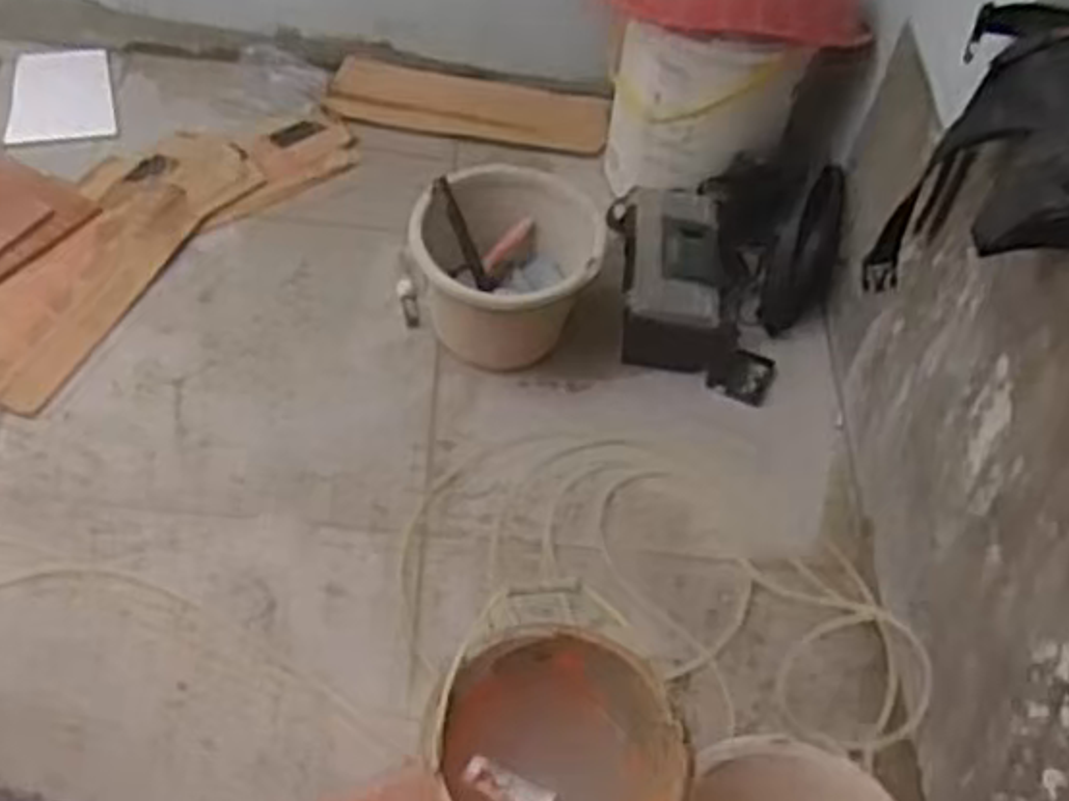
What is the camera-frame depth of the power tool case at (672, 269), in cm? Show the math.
Edge pixels: (664, 190), (681, 372)
Actual size parallel to the image plane ≈ 27.5 cm
Apparent size = √((681 − 664)² + (372 − 190)²) = 183 px
Focal length ≈ 1250 px
Distance = focal length × actual size ÷ apparent size = 1250 × 27.5 ÷ 183 = 187.8 cm
